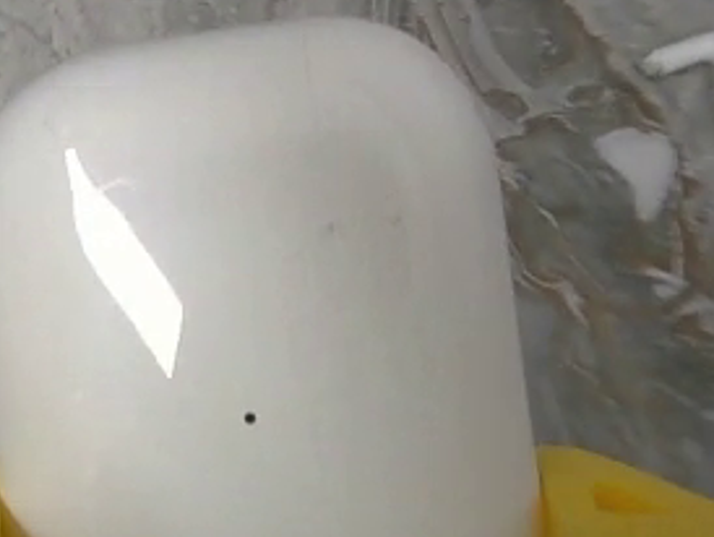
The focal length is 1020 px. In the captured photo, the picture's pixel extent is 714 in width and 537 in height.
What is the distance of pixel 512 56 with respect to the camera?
0.238 metres

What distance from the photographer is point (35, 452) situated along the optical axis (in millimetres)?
78

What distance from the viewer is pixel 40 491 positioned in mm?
78

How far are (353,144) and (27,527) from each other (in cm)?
3.9

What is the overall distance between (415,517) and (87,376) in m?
0.026

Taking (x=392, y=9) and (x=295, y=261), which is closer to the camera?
(x=295, y=261)

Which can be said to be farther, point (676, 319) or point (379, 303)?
point (676, 319)

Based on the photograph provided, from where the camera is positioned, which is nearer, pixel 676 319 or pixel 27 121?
pixel 27 121

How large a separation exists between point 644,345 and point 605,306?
0.012 meters

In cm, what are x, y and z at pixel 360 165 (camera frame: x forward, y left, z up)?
(7.5, 0.0, 0.8)

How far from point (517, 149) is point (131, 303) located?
0.170 metres

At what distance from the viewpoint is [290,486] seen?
0.246 feet

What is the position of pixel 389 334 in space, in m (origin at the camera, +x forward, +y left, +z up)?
(0.076, -0.002, -0.005)

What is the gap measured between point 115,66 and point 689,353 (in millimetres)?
183

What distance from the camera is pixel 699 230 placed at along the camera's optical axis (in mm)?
240

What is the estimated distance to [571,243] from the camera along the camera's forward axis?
23.2 centimetres

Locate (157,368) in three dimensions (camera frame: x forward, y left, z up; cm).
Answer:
(7.4, 1.5, -0.7)

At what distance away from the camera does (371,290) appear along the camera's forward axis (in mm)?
75

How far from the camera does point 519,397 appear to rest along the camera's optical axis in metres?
0.084

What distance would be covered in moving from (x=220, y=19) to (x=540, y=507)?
16.3cm

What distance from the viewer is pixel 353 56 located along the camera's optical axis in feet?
0.256
